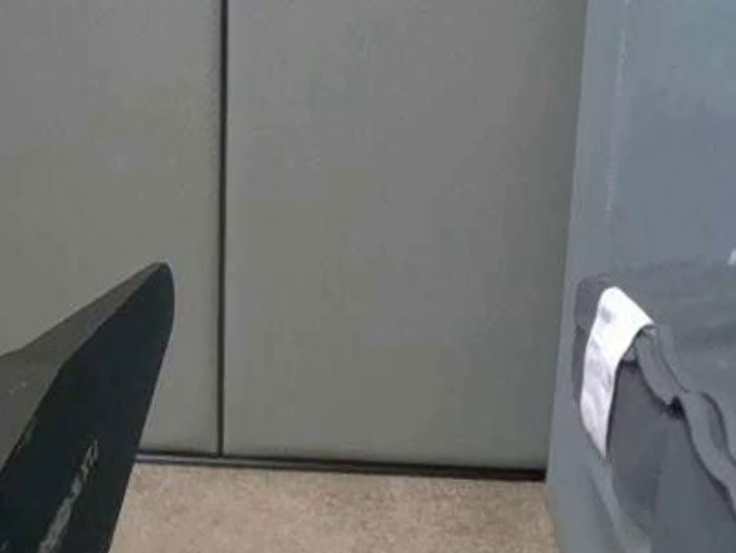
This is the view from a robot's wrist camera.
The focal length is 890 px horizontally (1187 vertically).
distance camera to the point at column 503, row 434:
43 inches
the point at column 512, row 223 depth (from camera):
40 inches
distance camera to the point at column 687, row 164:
33 inches
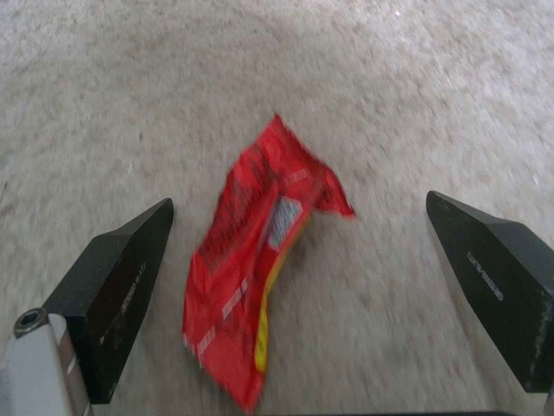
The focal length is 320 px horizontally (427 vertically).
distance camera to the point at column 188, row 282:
4 inches
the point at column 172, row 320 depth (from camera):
4 inches
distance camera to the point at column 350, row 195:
5 inches
